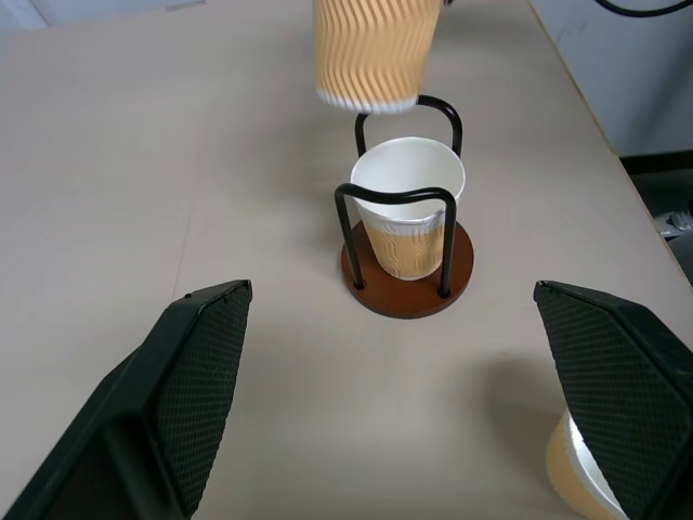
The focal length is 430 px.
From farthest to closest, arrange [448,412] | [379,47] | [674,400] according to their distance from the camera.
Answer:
1. [448,412]
2. [379,47]
3. [674,400]

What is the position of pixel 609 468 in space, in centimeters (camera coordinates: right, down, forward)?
(4.7, 3.7, 7.6)

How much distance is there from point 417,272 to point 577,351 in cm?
21.5

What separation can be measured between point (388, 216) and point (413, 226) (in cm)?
1.6

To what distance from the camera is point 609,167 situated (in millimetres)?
375

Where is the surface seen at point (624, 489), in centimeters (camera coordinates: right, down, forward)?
(4.7, 3.9, 7.2)

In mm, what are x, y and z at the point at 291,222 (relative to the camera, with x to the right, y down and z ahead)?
(-47, -34, 364)

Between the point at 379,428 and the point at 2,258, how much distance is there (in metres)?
0.36

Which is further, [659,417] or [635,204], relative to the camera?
[635,204]

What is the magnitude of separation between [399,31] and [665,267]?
273mm

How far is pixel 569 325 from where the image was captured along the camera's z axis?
90 mm

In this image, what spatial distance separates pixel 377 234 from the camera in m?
0.27

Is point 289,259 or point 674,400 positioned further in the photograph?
point 289,259

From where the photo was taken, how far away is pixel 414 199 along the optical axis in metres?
0.22

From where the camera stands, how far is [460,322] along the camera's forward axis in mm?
311

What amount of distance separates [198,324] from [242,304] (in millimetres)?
26

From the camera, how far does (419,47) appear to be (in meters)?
0.20

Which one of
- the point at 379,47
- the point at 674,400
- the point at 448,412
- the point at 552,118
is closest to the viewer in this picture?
the point at 674,400

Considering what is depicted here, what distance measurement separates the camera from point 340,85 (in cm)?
20.5

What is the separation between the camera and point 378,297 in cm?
31.5

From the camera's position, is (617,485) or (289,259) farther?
(289,259)

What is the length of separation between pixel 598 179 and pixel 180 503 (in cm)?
40.3

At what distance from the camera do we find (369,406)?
0.28 metres
